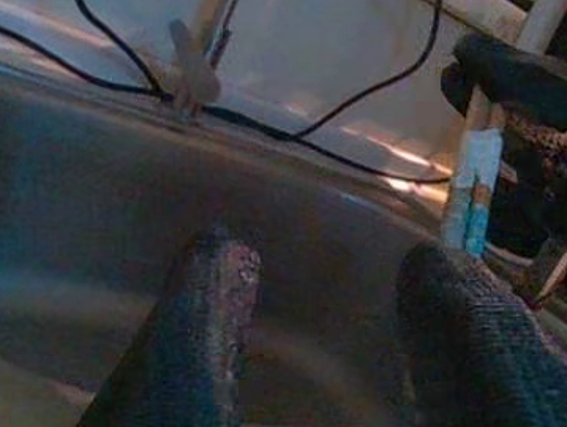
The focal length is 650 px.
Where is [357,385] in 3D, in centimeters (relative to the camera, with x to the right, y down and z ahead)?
(6.9, 16.1, 58.6)

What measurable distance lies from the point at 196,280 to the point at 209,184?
482 millimetres

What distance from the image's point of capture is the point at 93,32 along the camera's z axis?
0.55m

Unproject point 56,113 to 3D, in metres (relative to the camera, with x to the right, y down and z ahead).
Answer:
(-0.174, -0.076, 0.480)

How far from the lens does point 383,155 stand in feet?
2.39

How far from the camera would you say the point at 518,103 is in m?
0.23

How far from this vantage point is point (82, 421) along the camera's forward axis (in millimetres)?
66

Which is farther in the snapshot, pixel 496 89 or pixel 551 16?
pixel 551 16

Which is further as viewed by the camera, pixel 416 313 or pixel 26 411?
pixel 26 411

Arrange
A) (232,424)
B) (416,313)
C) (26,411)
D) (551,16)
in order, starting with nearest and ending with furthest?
(232,424), (416,313), (26,411), (551,16)

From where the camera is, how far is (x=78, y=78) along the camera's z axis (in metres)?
0.55

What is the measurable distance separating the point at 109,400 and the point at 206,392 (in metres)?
0.01

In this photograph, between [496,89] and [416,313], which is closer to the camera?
[416,313]

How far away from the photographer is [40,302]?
0.50 metres

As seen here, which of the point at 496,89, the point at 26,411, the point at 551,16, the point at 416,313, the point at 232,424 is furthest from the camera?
the point at 551,16

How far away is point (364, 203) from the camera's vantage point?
601mm

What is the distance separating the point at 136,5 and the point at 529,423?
1.804 feet

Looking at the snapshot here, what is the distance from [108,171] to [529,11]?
457 mm

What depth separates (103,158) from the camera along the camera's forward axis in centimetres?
51.0

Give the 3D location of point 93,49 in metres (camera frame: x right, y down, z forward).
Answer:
(-0.166, -0.142, 0.548)

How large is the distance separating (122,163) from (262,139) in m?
0.17

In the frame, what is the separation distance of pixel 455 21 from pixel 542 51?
10.6 cm

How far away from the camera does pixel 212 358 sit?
6.9 cm
